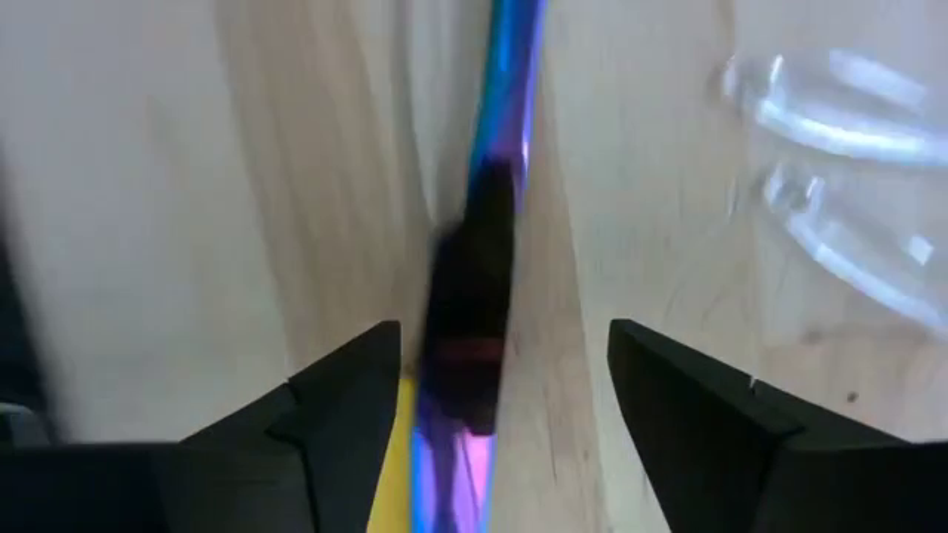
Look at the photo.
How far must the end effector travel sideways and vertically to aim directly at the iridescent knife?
1.1 cm left, then 0.5 cm up

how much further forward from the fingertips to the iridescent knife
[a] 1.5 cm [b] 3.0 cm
[a] 1.5 cm

